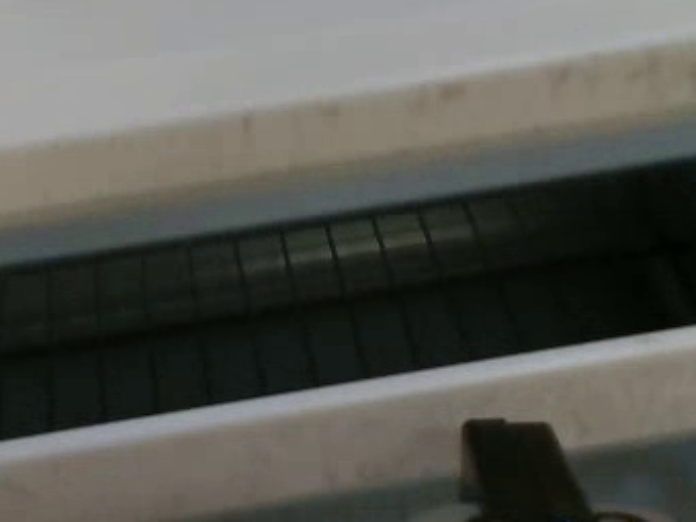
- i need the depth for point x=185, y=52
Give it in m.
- Approximately 0.251 metres
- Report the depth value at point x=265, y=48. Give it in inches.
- Approximately 9.8 inches
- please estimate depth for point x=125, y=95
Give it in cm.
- Approximately 24.0 centimetres
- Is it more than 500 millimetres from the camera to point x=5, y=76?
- No
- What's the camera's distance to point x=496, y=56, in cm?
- Approximately 24.1 centimetres
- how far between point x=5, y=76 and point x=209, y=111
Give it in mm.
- Approximately 46 millimetres
